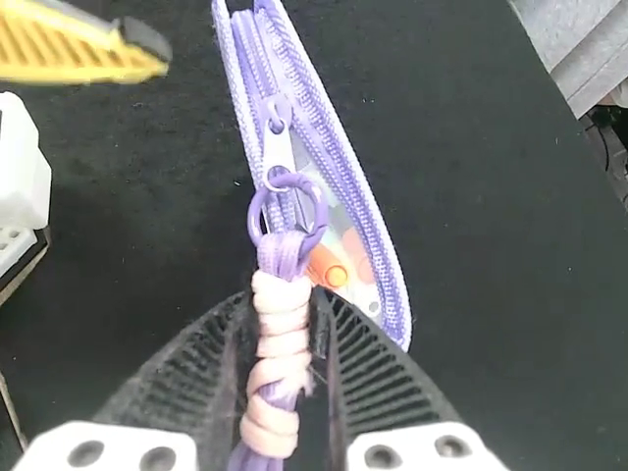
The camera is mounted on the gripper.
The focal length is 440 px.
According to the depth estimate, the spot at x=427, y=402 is 9 cm from the camera.
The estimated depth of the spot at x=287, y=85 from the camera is 16 cm.
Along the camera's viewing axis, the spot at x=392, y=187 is 36 cm out.
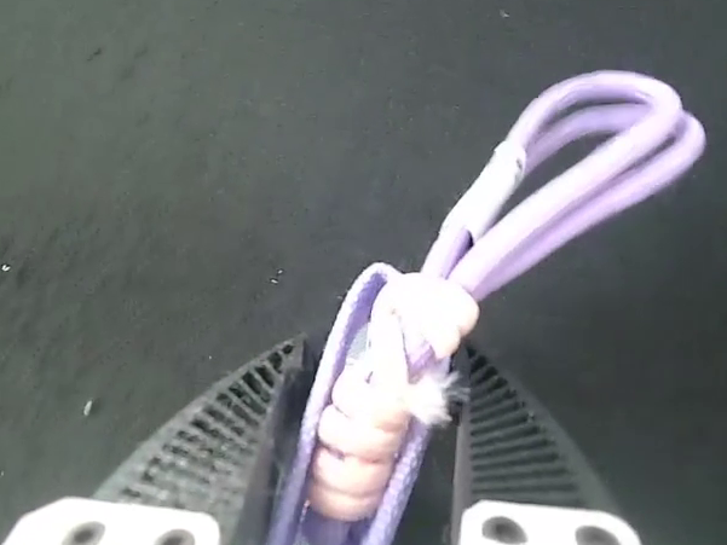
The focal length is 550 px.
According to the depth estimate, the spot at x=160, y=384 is 34 cm from the camera.
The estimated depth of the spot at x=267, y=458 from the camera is 10 cm.
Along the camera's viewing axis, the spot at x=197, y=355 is 34 cm out.
